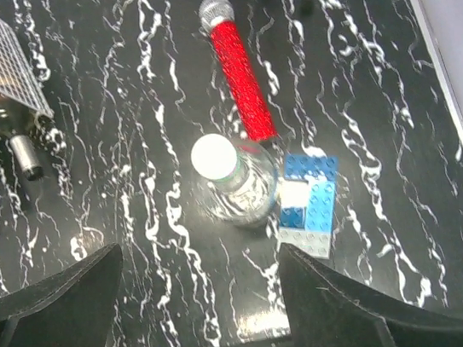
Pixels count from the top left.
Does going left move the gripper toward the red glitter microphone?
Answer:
no
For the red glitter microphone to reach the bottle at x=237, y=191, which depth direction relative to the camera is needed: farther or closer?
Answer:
closer
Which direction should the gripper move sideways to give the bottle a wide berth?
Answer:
left
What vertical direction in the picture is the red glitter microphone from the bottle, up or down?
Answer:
up
